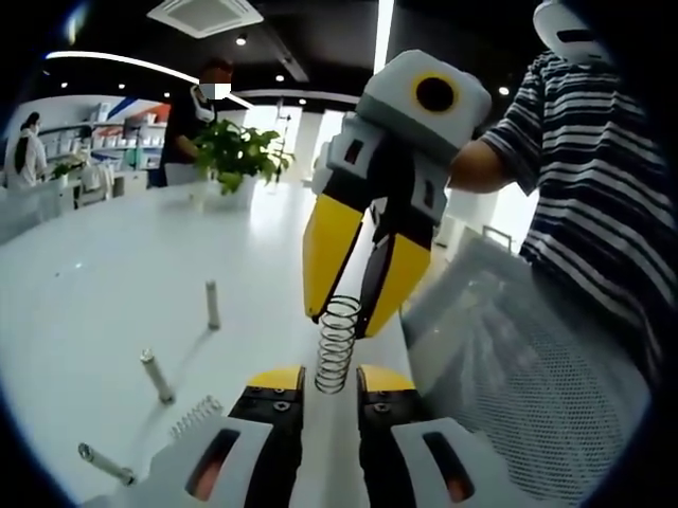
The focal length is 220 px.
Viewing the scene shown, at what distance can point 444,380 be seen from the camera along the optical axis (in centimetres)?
22.2

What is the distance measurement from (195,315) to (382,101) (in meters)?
0.28

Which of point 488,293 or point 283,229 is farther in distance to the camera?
point 283,229

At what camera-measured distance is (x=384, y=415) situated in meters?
0.07

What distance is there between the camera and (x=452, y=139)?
0.378ft

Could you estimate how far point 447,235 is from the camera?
12.811 ft

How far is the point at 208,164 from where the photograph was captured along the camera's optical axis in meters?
0.65

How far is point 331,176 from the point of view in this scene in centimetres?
9.9

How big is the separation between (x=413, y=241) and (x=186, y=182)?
4.730ft

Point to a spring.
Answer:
[337,343]

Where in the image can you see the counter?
(96, 287)

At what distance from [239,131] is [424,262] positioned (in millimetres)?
838

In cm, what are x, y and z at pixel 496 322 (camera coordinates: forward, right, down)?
(20.8, 18.9, 7.0)

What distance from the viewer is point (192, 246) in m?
0.40

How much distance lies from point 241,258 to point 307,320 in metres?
0.20

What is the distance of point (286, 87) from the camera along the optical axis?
138.57 inches

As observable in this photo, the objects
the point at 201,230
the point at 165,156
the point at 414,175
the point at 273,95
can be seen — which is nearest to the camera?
the point at 414,175

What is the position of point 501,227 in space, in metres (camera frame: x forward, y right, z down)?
(2.925, 2.721, -0.595)

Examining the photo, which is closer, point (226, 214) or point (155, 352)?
point (155, 352)
